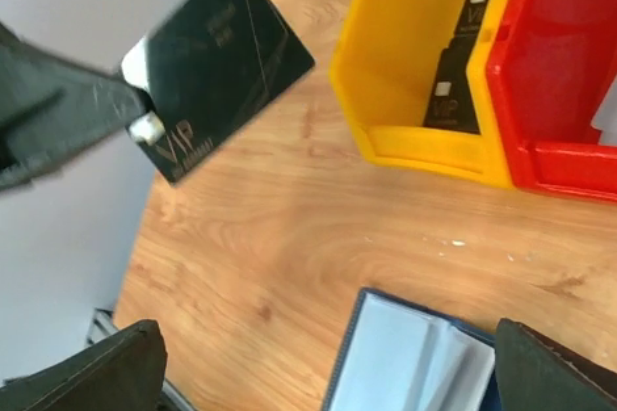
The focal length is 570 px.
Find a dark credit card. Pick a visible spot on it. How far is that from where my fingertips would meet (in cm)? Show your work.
Where the fingertips would meet: pixel (305, 337), depth ≈ 14.9 cm
Dark credit card: pixel (227, 55), depth ≈ 22.5 cm
Forward = object depth - fingertip depth = 22.5 - 14.9 = 7.6 cm
Right of the fingertips ≈ -3.4 cm
Down from the fingertips ≈ -10.3 cm
Distance = √(forward² + right² + down²) = √(7.6² + (-3.4)² + (-10.3)²) = 13.2 cm
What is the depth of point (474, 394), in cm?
26.2
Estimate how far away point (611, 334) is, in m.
0.260
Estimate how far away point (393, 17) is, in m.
0.351
